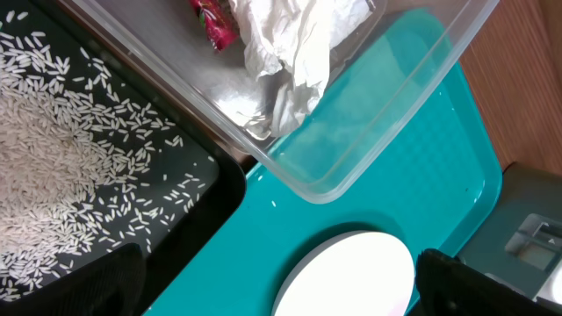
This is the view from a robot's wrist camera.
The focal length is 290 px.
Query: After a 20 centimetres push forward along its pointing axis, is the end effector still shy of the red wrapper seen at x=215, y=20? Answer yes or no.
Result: no
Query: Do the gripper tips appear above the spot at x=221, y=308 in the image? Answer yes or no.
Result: Yes.
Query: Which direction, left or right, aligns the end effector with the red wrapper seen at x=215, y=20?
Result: Easy: left.
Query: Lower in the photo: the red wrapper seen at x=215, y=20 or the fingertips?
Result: In the photo, the fingertips appear lower than the red wrapper seen at x=215, y=20.
